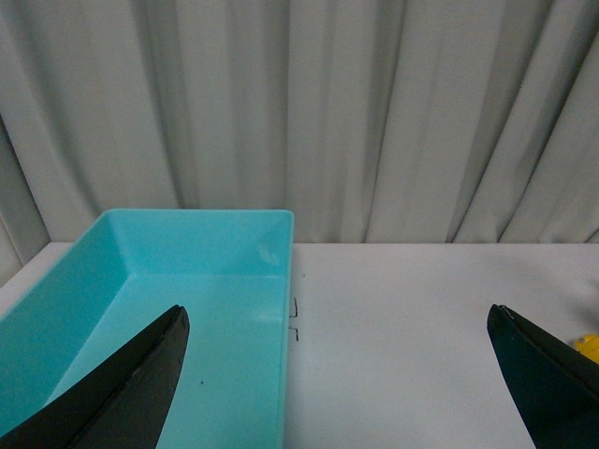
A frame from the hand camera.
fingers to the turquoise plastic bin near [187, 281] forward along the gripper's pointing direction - 12.9 inches
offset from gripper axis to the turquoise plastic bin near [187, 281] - Left by 6.3 inches, then down by 9.6 inches
